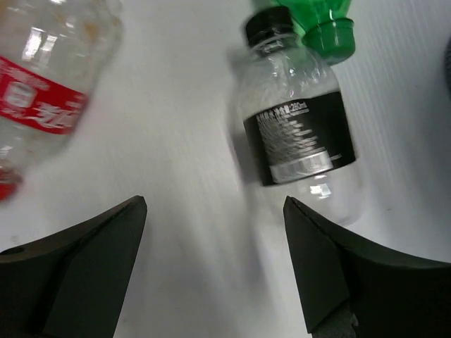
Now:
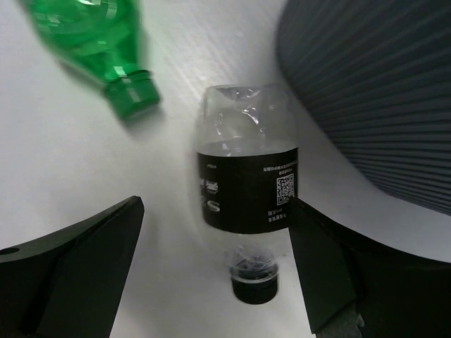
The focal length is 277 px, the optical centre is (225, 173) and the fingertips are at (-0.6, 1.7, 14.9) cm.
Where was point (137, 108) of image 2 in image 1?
[334, 51]
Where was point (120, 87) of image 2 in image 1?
[325, 29]
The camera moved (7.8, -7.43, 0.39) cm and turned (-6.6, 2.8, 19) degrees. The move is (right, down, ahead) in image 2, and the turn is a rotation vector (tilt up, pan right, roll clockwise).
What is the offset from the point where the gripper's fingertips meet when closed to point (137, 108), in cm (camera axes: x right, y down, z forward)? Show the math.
Same point in image 1: (334, 51)
Lens distortion: small
Without the rotation = (334, 51) rotated by (6.6, -2.8, -19) degrees = (273, -16)
Shift in x = 273 − 137 = 136 px
Pixels from centre = 273 − 225 = 48 px
Depth = (focal length × move right − pixels from centre × move ahead) / shift = (277 × 7.8 − 48 × 0.39) / 136 = (2160.6 − 18.72) / 136 = 2141.88 / 136 = 15.7 cm
Right of the camera = (x − centre x) × depth / focal length = (137 − 225) × 15.7 / 277 = -5.0 cm
Down from the camera = (y − centre y) × depth / focal length = (108 − 173) × 15.7 / 277 = -3.7 cm
From the fingertips = (right, down, depth) − fingertips = (-5.0, -3.7, 15.7) − (-0.6, 1.7, 14.9) = (-4.4, -5.4, 0.8) cm
Would closing now pinch that exact spot? no
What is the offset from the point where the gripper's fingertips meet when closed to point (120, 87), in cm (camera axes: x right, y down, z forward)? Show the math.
Same point in image 1: (325, 29)
Lens distortion: small
Without the rotation = (325, 29) rotated by (6.6, -2.8, -19) degrees = (256, -37)
Shift in x = 256 − 120 = 136 px
Pixels from centre = 256 − 225 = 31 px
Depth = (focal length × move right − pixels from centre × move ahead) / shift = (277 × 7.8 − 31 × 0.39) / 136 = (2160.6 − 12.09) / 136 = 2148.51 / 136 = 15.8 cm
Right of the camera = (x − centre x) × depth / focal length = (120 − 225) × 15.8 / 277 = -6.0 cm
Down from the camera = (y − centre y) × depth / focal length = (87 − 173) × 15.8 / 277 = -4.9 cm
From the fingertips = (right, down, depth) − fingertips = (-6.0, -4.9, 15.8) − (-0.6, 1.7, 14.9) = (-5.4, -6.6, 0.9) cm
Would closing now pinch that exact spot? no
